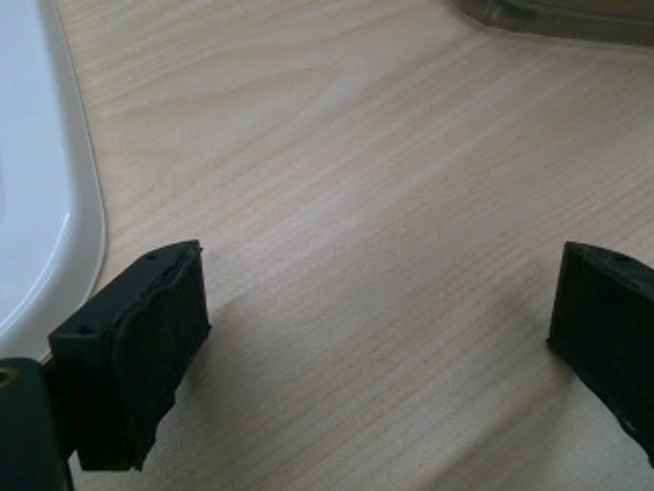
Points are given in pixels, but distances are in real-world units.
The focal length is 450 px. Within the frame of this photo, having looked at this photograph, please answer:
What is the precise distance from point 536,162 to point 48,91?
14.4cm

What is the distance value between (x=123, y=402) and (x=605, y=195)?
0.128 m

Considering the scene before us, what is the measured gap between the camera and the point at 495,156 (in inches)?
5.09

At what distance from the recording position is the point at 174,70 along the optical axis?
14.9 cm

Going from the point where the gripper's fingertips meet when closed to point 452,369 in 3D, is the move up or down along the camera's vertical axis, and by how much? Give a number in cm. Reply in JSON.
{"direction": "down", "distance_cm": 2.1}

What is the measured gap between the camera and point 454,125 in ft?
0.443

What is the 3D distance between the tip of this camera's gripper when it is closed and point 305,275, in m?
0.019

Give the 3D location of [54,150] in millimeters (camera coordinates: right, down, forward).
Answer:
(-73, -25, 120)

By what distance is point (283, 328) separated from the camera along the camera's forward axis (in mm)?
108

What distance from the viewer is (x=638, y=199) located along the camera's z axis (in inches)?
4.78

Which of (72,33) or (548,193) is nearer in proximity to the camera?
(548,193)

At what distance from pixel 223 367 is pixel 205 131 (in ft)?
0.236

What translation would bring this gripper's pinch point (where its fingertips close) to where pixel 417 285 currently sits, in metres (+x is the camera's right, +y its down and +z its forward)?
(0.010, 0.003, -0.001)

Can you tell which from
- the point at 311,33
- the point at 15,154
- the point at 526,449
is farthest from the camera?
the point at 311,33

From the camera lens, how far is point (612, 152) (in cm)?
12.9

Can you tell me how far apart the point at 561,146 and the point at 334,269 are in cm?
7.9

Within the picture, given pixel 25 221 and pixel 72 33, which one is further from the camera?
pixel 72 33

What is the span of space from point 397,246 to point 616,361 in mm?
56

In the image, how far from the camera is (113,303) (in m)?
0.068

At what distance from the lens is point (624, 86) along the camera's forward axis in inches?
5.53

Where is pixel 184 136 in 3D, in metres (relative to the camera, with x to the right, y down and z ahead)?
(-0.043, -0.033, 0.136)

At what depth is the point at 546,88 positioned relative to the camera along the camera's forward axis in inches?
5.55

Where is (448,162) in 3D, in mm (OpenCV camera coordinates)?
(36, -24, 129)

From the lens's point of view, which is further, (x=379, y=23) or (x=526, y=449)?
(x=379, y=23)

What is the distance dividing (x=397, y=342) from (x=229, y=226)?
0.054m

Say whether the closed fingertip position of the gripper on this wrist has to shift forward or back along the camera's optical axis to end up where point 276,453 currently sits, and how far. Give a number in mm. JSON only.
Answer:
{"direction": "back", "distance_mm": 17}

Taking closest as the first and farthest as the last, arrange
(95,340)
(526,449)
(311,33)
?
(95,340), (526,449), (311,33)
